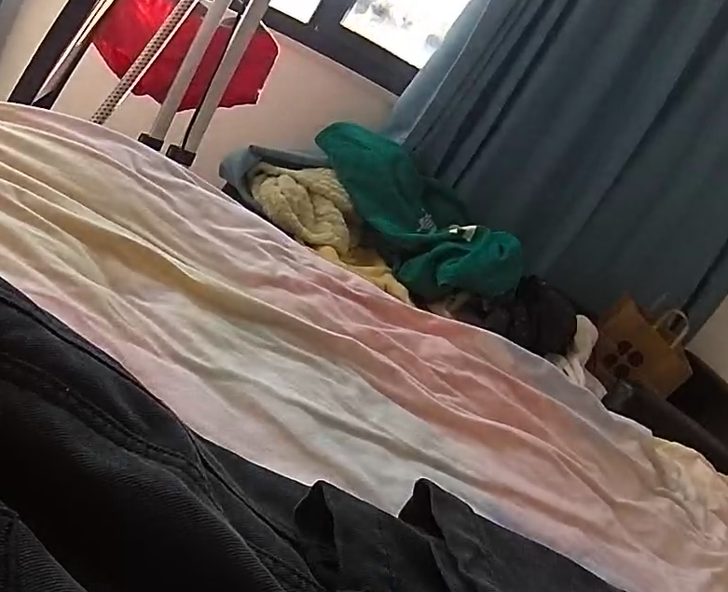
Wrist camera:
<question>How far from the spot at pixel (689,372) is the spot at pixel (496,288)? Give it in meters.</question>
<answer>Just about 0.77 m.</answer>
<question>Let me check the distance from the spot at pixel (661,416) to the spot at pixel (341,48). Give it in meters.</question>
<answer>1.28 m or so.</answer>
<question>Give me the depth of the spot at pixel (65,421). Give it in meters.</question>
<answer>That's 0.22 m.</answer>
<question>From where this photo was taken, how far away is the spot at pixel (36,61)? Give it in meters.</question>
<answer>That's 0.97 m.</answer>
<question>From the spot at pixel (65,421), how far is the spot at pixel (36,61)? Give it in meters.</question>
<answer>It's about 0.95 m.</answer>
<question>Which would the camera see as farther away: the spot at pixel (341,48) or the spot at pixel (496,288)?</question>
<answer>the spot at pixel (341,48)</answer>
